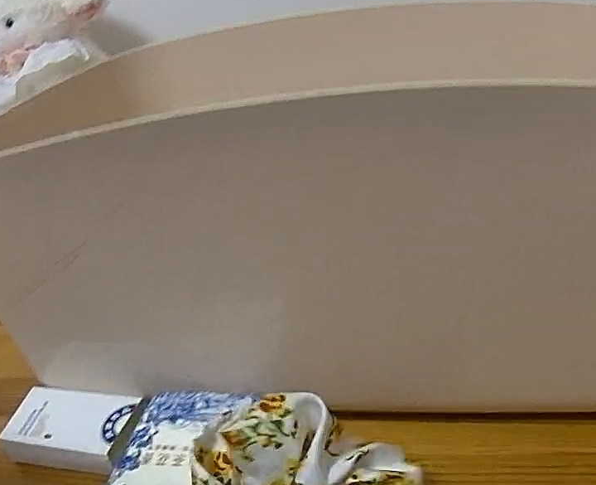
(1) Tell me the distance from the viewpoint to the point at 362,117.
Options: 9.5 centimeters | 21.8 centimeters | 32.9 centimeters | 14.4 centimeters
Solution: 14.4 centimeters
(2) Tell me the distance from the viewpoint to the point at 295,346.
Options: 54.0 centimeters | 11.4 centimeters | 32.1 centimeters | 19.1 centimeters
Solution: 19.1 centimeters
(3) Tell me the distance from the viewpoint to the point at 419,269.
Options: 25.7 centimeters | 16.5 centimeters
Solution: 16.5 centimeters
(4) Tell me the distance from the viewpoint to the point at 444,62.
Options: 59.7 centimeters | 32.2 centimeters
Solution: 32.2 centimeters
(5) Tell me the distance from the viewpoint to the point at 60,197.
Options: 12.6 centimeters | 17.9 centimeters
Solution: 17.9 centimeters
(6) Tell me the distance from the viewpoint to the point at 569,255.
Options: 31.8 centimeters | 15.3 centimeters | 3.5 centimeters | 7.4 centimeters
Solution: 15.3 centimeters
